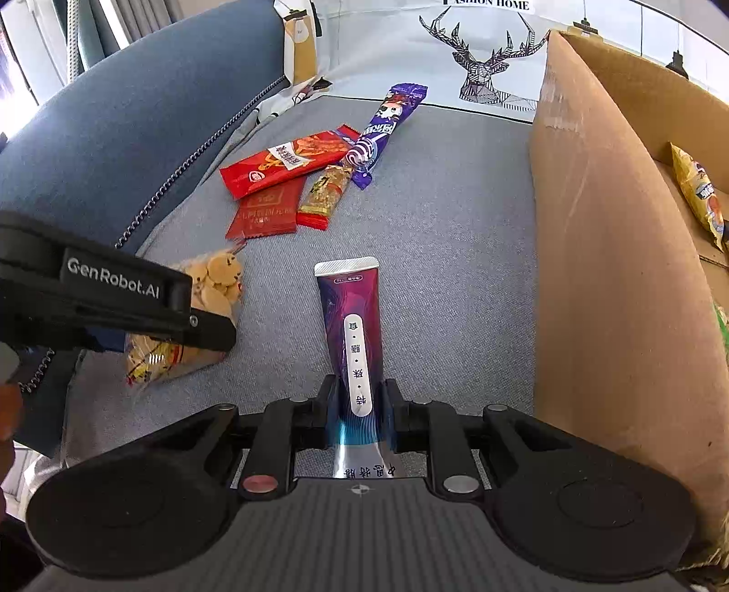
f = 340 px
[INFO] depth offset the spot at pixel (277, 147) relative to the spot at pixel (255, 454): 23.0 cm
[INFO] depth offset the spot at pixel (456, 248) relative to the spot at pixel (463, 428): 13.9 cm
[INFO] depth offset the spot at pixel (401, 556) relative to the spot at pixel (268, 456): -2.6 cm
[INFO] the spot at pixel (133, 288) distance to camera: 8.9 cm
